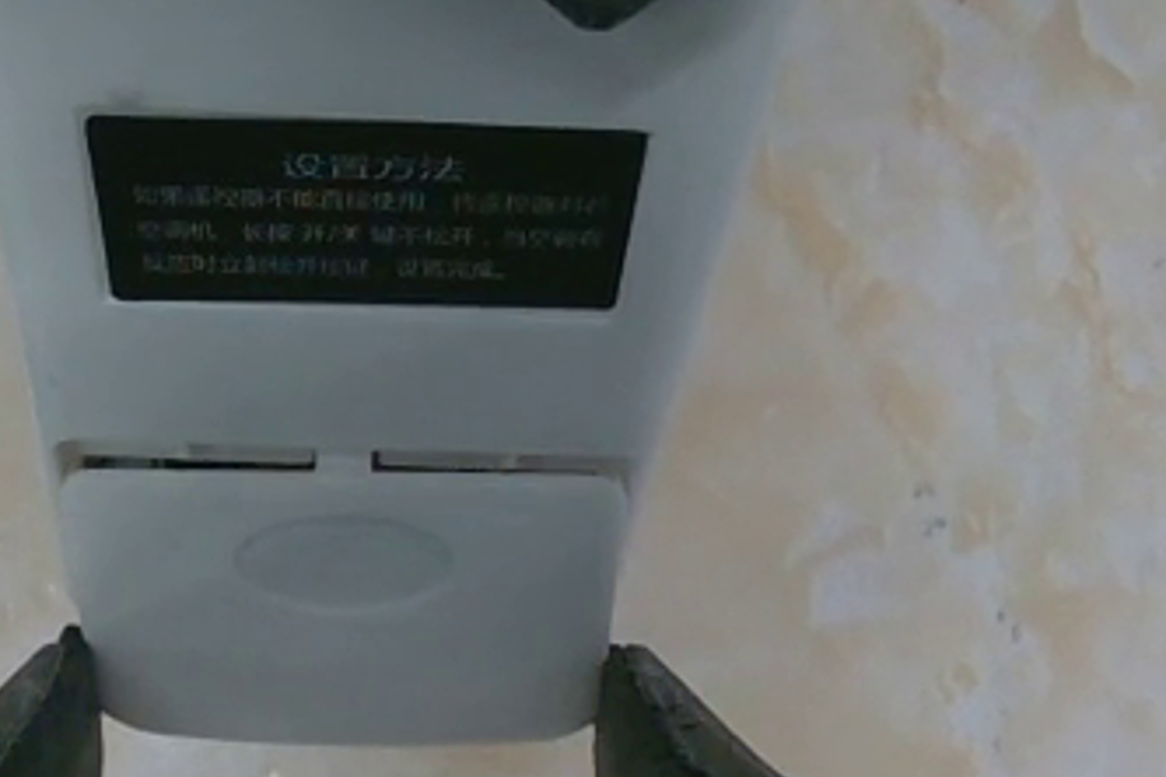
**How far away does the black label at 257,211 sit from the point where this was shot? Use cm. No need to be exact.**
About 10 cm

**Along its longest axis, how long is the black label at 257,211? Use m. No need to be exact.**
About 0.04 m

